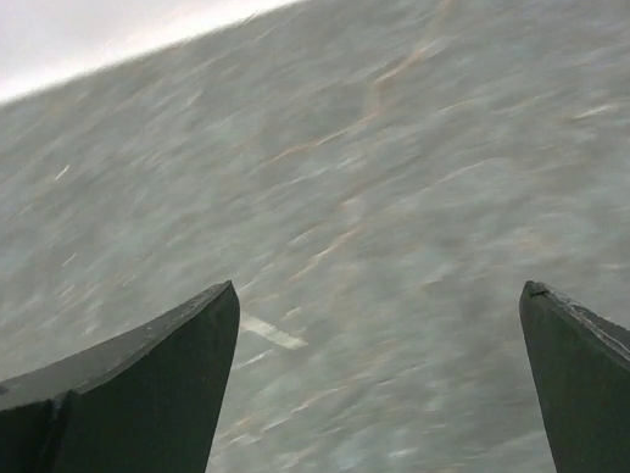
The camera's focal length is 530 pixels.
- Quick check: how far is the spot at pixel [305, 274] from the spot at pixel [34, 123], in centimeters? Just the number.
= 34.2
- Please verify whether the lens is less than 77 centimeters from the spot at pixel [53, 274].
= yes
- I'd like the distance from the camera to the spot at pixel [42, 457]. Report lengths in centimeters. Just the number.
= 7.0
